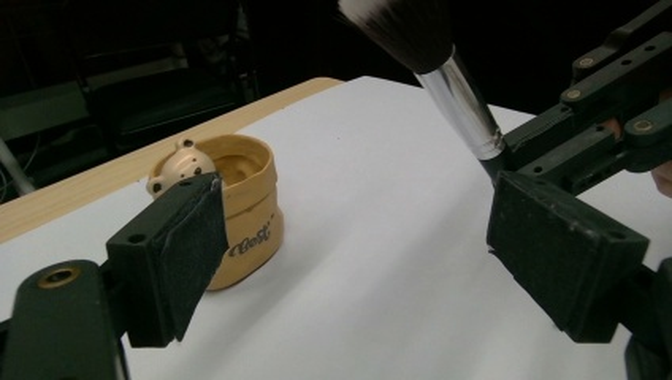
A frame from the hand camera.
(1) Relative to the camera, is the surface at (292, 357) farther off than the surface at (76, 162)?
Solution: no
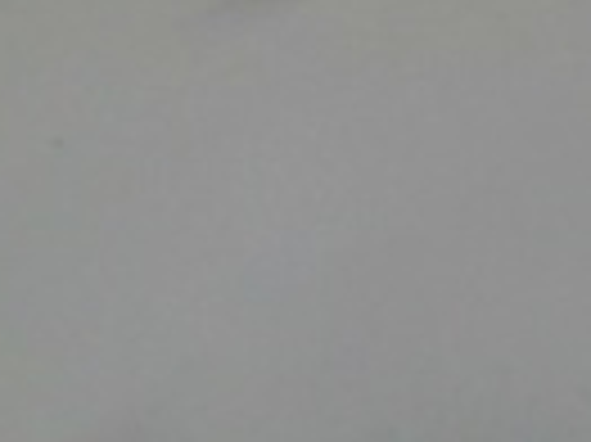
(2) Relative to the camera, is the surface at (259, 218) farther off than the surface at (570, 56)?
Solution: no
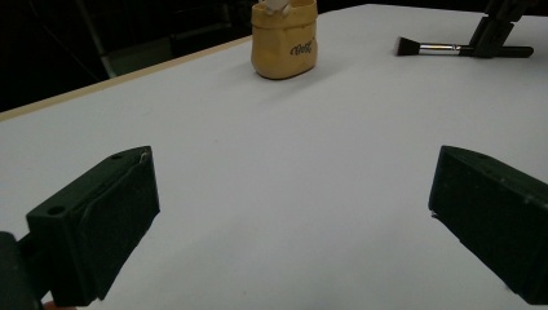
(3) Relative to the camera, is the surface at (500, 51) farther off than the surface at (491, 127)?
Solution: yes
